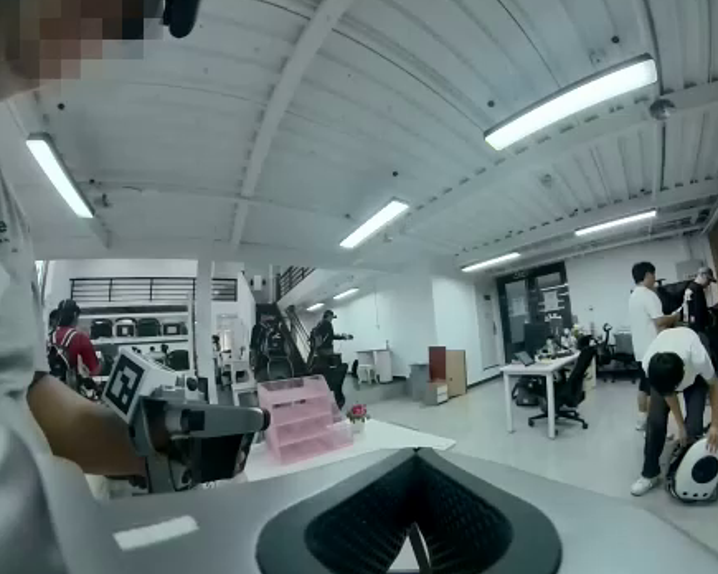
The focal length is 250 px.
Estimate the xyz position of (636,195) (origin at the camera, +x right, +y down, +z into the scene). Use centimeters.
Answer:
(371.2, -152.8, 214.6)

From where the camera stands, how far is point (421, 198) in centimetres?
302.3

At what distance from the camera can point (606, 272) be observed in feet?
11.554

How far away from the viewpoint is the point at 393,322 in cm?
540.4

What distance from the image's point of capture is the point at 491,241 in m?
4.277

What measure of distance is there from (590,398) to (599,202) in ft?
9.736

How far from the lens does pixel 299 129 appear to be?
2000mm

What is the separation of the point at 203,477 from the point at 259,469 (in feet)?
2.480

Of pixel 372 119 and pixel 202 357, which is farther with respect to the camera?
pixel 202 357

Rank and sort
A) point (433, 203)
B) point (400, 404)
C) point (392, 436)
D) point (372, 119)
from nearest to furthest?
point (392, 436)
point (372, 119)
point (433, 203)
point (400, 404)

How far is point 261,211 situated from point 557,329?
14.434 feet

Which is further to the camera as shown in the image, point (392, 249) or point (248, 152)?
point (392, 249)

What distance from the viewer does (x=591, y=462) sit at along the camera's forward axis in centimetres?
111.8

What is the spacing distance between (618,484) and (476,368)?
3977 millimetres

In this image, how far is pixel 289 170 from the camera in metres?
2.513

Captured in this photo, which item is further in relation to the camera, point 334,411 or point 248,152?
point 248,152

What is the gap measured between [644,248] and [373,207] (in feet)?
16.770

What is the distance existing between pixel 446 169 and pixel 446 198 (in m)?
0.466

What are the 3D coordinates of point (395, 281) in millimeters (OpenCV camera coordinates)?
(779, -136, 5451)

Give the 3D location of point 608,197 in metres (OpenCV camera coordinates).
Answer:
(3.305, -1.442, 2.371)

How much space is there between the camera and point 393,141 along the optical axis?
213.0cm

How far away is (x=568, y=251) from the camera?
3984 millimetres

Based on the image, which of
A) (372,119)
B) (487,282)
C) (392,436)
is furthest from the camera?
(487,282)
